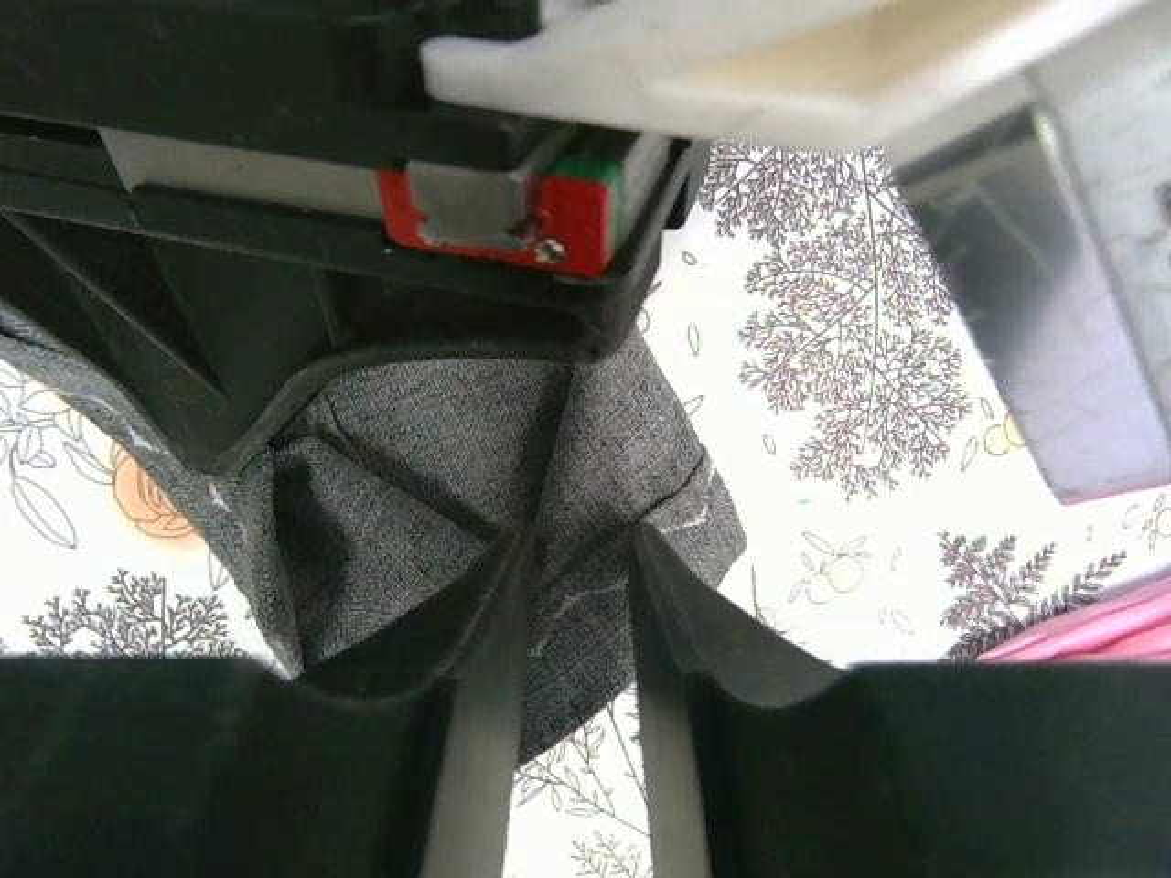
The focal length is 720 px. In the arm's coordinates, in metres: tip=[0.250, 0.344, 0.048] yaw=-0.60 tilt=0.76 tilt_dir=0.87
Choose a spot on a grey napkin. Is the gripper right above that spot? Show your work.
Grey napkin: at (388, 485)
Where the gripper would land: (578, 536)
Offset right in the image ≈ -0.041 m
Offset up in the image ≈ 0.010 m
Image right, in the arm's axes = (cos(yaw), sin(yaw)) = (cos(-0.60), sin(-0.60)) = (0.825, -0.565)
Image up, in the arm's axes = (-sin(yaw), cos(yaw)) = (0.565, 0.825)
Move = offset right × image right + offset up × image up = -0.041 × (0.825, -0.565) + 0.010 × (0.565, 0.825) = (-0.028, 0.031) m
Target = tip + move = (0.250, 0.344) + (-0.028, 0.031) = (0.222, 0.375) m
Distance to move = √((-0.028)² + 0.031²) = 0.042 m
Lined up (within 0.02 m)? 0.042 ≥ 0.02, so no
